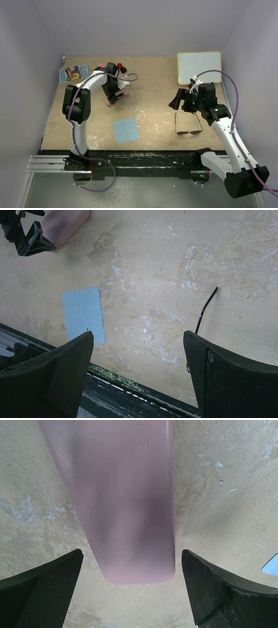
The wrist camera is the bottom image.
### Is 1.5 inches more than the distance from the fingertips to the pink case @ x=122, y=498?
no

